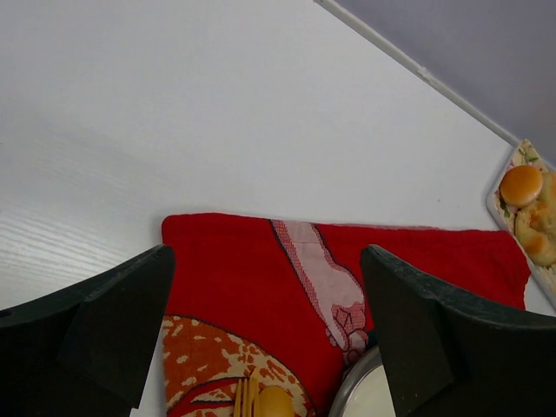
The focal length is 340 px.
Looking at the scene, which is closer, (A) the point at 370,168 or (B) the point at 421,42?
(A) the point at 370,168

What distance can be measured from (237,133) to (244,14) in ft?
0.512

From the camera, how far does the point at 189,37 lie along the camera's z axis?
0.353 metres

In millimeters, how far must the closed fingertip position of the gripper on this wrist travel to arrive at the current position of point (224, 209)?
186

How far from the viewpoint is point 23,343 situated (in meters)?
0.063

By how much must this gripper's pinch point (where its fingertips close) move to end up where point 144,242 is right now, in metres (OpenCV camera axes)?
(-0.109, 0.009, 0.137)

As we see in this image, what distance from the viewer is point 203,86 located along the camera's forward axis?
1.141 feet

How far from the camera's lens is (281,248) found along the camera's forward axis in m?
0.342

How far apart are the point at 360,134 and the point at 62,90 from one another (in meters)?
0.330

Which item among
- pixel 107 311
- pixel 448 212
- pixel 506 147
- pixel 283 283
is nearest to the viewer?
pixel 107 311

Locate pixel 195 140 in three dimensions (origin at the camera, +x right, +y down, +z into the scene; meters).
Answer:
(-0.082, -0.071, 0.330)

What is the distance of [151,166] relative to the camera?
30.4 centimetres

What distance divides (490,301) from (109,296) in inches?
3.95

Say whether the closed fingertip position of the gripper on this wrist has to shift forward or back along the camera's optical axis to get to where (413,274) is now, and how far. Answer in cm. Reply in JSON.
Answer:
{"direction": "back", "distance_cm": 4.6}

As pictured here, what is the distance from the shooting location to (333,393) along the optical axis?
0.334 m

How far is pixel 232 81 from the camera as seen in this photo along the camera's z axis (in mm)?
366

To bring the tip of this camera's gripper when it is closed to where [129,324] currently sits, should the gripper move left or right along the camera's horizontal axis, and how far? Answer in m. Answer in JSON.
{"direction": "left", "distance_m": 0.042}

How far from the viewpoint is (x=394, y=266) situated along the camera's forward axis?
112 mm

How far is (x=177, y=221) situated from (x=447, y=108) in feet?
1.587

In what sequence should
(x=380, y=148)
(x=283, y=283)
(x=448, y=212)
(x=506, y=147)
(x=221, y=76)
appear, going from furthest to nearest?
(x=506, y=147) → (x=448, y=212) → (x=380, y=148) → (x=221, y=76) → (x=283, y=283)

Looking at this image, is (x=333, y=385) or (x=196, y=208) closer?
(x=196, y=208)

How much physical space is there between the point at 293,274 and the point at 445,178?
31.1 centimetres

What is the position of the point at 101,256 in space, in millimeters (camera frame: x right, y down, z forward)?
(-143, 34, 269)

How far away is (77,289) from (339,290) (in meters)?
0.304

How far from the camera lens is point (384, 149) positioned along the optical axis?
45.9cm

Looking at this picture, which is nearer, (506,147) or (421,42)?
(421,42)

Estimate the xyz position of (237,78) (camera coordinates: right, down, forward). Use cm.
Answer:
(-4.7, -14.7, 37.0)
